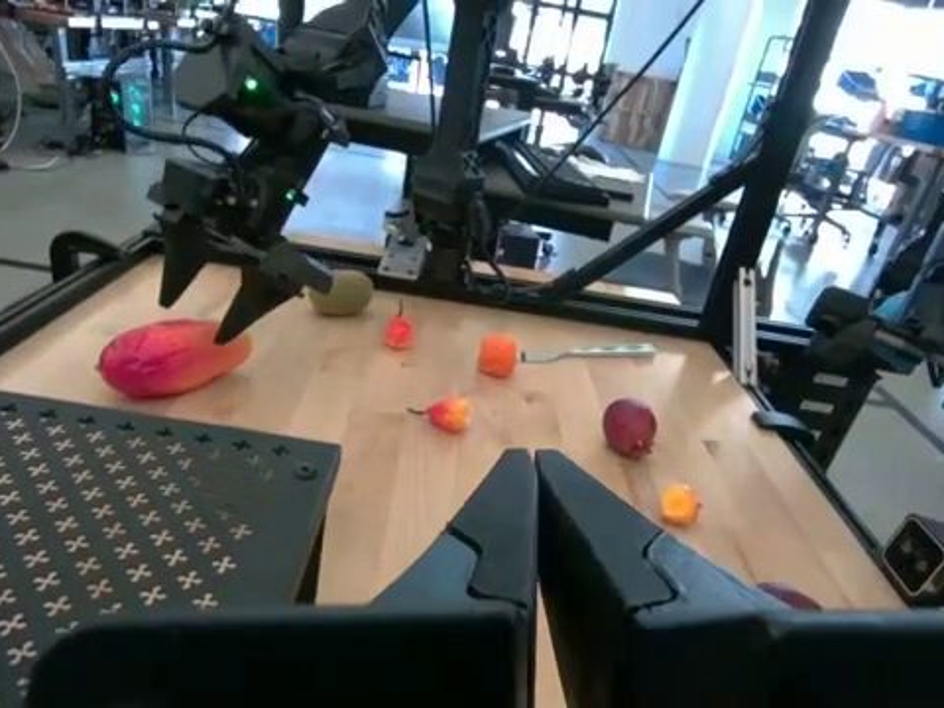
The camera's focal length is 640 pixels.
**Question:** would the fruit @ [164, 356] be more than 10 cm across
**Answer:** No

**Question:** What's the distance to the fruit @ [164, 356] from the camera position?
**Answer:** 50.1 cm

